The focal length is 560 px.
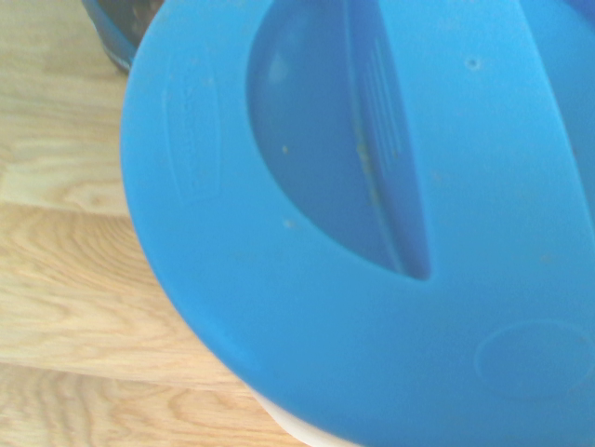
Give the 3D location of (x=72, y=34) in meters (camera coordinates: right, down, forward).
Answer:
(-0.177, -0.143, 0.446)

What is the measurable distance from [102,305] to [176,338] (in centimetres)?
5.3

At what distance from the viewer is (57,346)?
1.169ft

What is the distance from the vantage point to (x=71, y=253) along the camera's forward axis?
380 mm

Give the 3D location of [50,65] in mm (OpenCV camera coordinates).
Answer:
(-190, -117, 436)

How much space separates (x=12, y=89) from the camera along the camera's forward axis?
1.407ft

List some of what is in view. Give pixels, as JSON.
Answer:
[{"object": "blue lid", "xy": [372, 214]}]

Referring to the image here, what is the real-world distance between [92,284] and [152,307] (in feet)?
0.142

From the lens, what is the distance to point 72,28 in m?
0.448

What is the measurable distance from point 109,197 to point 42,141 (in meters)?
0.070

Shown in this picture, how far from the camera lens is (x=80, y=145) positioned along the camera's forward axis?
1.350ft

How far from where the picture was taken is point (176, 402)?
1.123 feet

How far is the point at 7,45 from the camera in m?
0.443

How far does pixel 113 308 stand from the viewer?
36.5 centimetres

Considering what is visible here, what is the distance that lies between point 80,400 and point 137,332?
0.050 meters
